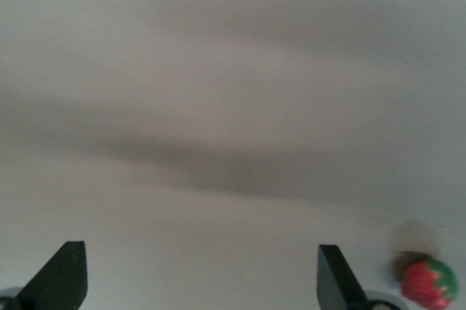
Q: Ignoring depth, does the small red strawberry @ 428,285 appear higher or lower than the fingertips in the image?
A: lower
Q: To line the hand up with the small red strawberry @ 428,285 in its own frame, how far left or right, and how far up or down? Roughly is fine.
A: 14 centimetres right, then 7 centimetres down
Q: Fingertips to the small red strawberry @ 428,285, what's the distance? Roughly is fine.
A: 18 centimetres
